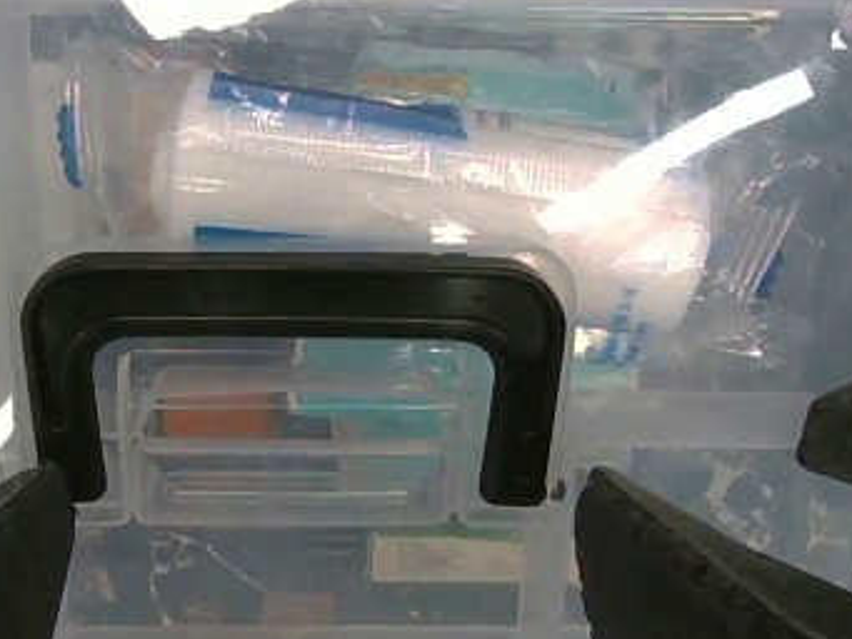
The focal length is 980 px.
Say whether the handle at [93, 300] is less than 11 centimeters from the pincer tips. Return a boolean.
True

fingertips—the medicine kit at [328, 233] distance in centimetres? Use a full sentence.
The gap between the jaw tips and the medicine kit at [328, 233] is about 3.8 centimeters.

